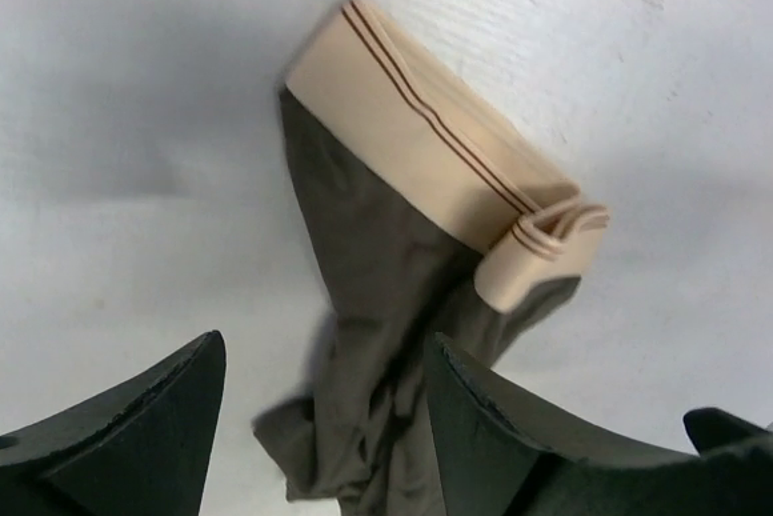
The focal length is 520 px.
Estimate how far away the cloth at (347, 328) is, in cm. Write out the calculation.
Real span ≈ 19.8 cm
Edges: (273, 459), (479, 100)
Span in the image = √((479 - 273)² + (459 - 100)²) = 414 px
Distance = focal length · real span / span in the image = 520 · 19.8 / 414 = 24.9 cm
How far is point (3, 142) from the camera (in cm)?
15.2
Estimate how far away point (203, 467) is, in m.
0.126
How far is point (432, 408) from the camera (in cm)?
13.6
